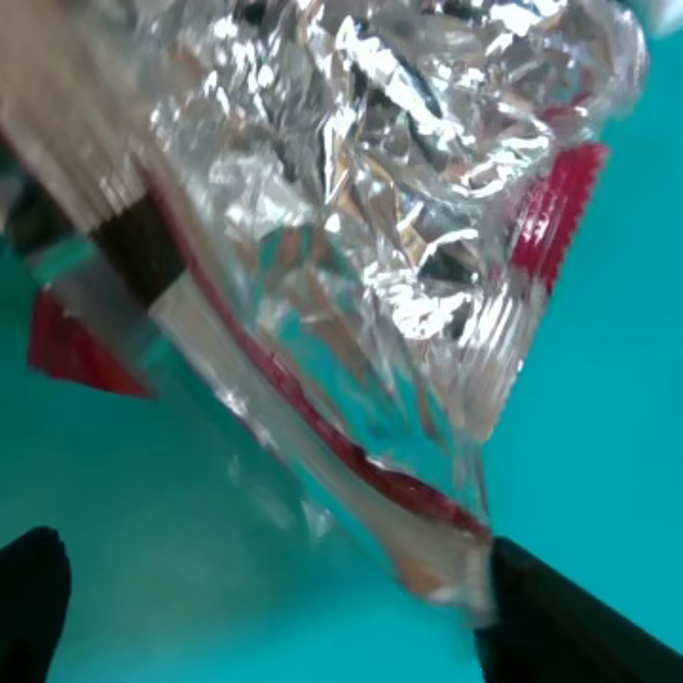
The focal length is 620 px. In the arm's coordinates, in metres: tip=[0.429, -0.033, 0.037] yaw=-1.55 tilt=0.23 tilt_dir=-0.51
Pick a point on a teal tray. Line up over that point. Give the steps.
Teal tray: pixel (680, 465)
Spot straight below the gripper: (245, 449)
Error right in the image ≈ 0.104 m
Error up in the image ≈ -0.007 m
Image right, in the arm's axes = (cos(yaw), sin(yaw)) = (cos(-1.55), sin(-1.55)) = (0.021, -1.000)
Image up, in the arm's axes = (-sin(yaw), cos(yaw)) = (1.000, 0.021)
Move = error right · image right + error up · image up = 0.104 · (0.021, -1.000) + (-0.007) · (1.000, 0.021) = (-0.005, -0.104) m
Target = tip + move = (0.429, -0.033) + (-0.005, -0.104) = (0.424, -0.137) m
Distance to move = √((-0.005)² + (-0.104)²) = 0.104 m
Lined up before the move (within 0.02 m)? 0.104 ≥ 0.02, so no
